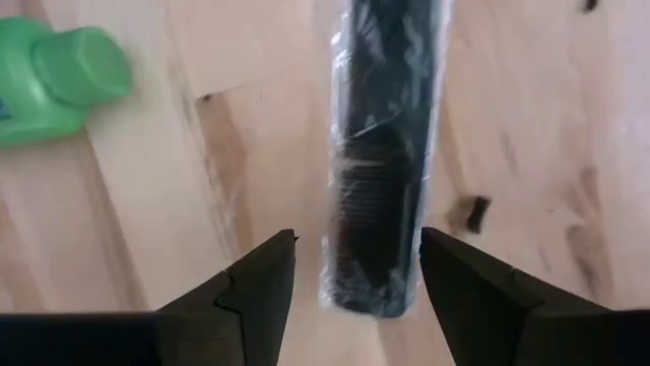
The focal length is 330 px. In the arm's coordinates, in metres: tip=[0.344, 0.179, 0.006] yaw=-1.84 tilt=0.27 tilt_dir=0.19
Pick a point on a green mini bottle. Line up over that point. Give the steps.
Green mini bottle: pixel (64, 69)
Where the gripper would land: (364, 236)
Offset right in the picture ~ -0.088 m
Offset up in the picture ~ 0.052 m
Picture right, in the arm's axes = (cos(yaw), sin(yaw)) = (cos(-1.84), sin(-1.84)) = (-0.266, -0.964)
Picture up, in the arm's axes = (-sin(yaw), cos(yaw)) = (0.964, -0.266)
Move = offset right * picture right + offset up * picture up = -0.088 * (-0.266, -0.964) + 0.052 * (0.964, -0.266) = (0.074, 0.071) m
New position = tip + move = (0.344, 0.179) + (0.074, 0.071) = (0.418, 0.250) m
Distance to move = sqrt(0.074**2 + 0.071**2) = 0.103 m
Lined up already (within 0.02 m)? 0.103 >= 0.02, so no
